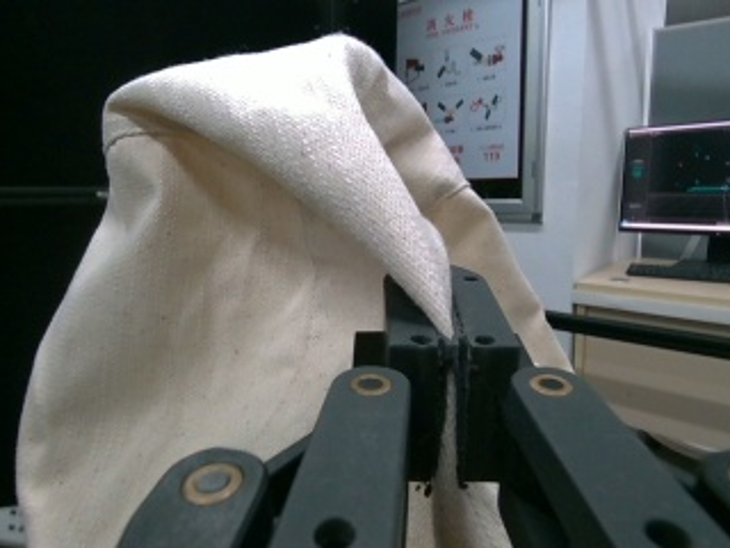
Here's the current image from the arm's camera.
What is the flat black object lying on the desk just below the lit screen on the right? A computer keyboard
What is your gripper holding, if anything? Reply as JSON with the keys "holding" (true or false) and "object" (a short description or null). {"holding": true, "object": "cream-coloured fabric"}
Where along the depth axis is the spot at 247,286, counting from the camera (cm)? 15.9 centimetres.
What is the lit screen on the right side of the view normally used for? It is used to display images and information from a computer.
From where this photo was taken, how far away is pixel 277,430 (cm)? 13.4 centimetres.
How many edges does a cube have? Twelve edges
Out of pixel 19,211 and pixel 404,42, which is closer in? Pixel 19,211.
